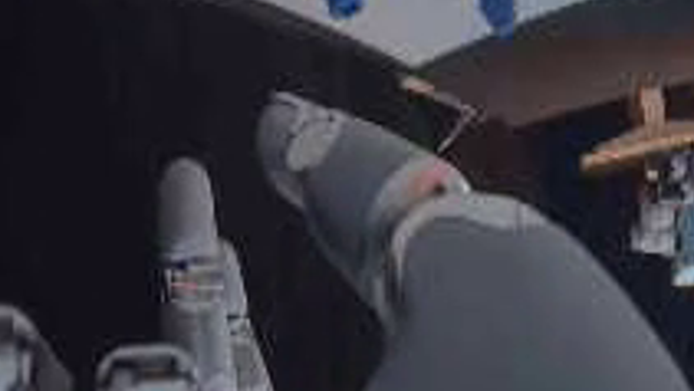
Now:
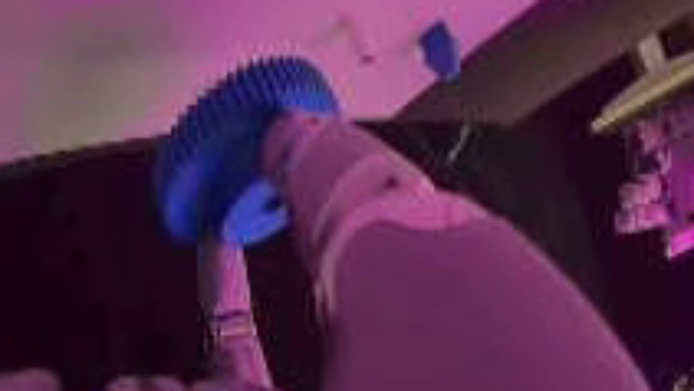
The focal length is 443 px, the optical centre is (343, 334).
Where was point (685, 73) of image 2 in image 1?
[683, 138]
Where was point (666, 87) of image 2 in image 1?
[663, 143]
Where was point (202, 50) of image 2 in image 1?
out of view
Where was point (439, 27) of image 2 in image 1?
out of view
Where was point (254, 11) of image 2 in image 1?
out of view
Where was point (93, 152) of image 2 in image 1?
out of view
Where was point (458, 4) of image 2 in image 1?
out of view
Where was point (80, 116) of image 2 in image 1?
out of view
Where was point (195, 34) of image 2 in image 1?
out of view
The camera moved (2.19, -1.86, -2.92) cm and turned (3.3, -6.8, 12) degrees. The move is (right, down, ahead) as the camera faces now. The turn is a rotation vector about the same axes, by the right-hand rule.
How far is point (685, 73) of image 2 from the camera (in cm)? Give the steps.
In image 1: (683, 138)
Lens distortion: too large to triangulate
Estimated depth ≈ 105.8 cm
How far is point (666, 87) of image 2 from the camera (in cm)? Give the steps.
In image 1: (663, 143)
Lens distortion: too large to triangulate
Estimated depth ≈ 113.4 cm
